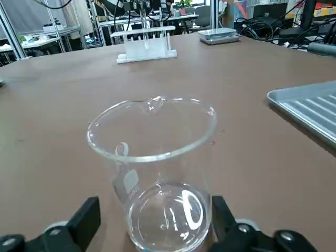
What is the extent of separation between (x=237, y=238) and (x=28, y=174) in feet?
0.84

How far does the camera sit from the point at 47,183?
0.23 m

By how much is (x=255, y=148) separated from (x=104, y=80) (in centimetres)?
45.8

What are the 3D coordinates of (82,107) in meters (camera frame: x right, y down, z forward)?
(-0.177, -0.040, 0.417)

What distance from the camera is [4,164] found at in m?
0.27

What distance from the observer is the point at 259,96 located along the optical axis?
36.4cm

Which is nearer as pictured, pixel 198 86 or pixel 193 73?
pixel 198 86

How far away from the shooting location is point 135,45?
0.72 m

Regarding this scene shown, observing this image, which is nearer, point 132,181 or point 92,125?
point 132,181

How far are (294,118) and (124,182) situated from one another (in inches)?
9.46

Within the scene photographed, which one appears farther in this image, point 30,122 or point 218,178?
point 30,122

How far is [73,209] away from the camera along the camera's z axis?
194 mm

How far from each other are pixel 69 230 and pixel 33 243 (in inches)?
0.62

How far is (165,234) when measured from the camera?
0.16 m

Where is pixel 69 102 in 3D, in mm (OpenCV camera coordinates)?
(-223, -56, 455)

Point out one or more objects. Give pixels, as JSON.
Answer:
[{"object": "beaker", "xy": [157, 173]}]

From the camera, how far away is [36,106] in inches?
17.97

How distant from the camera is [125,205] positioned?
0.19 metres
